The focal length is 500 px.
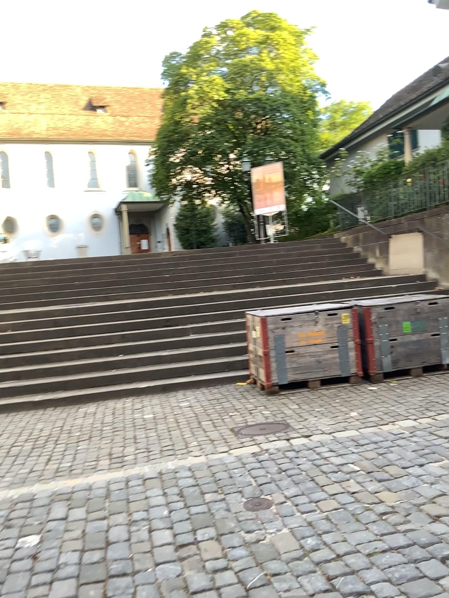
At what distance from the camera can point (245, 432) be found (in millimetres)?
4594

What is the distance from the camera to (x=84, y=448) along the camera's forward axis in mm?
4543

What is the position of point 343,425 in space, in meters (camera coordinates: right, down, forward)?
(1.09, 1.21, 4.51)

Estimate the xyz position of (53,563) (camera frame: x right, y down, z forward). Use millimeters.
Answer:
(-894, 1426, 2619)

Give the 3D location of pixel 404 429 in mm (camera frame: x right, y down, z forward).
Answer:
(1532, 1164, 4207)

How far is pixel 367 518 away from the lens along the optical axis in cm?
277

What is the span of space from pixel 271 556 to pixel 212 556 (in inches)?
11.9

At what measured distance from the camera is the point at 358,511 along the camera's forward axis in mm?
2869

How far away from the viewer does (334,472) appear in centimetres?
349

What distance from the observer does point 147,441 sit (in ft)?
15.0

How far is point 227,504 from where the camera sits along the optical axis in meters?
3.14

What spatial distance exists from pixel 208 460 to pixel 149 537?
1.21 metres

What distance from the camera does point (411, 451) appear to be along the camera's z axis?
373 centimetres

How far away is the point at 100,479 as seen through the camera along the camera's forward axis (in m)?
3.81
